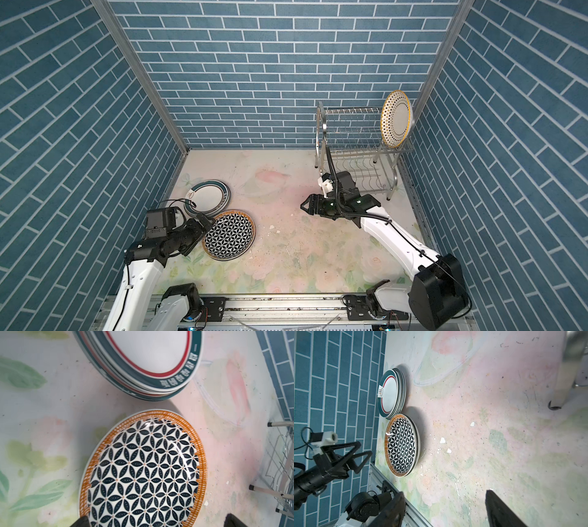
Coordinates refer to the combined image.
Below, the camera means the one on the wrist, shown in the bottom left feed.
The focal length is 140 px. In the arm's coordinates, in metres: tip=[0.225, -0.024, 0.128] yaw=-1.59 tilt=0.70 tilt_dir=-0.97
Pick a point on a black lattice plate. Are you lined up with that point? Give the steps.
Black lattice plate: at (143, 477)
Spot straight below the gripper: (112, 474)
Gap right in the image ≈ 0.048 m
Gap up in the image ≈ -0.015 m
Image right, in the arm's axes = (cos(yaw), sin(yaw)) = (cos(-1.59), sin(-1.59)) = (-0.019, -1.000)
Image up, in the arm's axes = (-sin(yaw), cos(yaw)) = (1.000, -0.019)
Move = gap right · image right + gap up · image up = 0.048 · (-0.019, -1.000) + (-0.015) · (1.000, -0.019) = (-0.016, -0.048) m
Goal = tip + move = (0.225, -0.024) + (-0.016, -0.048) = (0.209, -0.072) m
Length of the move = √((-0.016)² + (-0.048)²) = 0.051 m
Lined up (within 0.02 m)? 0.051 ≥ 0.02, so no
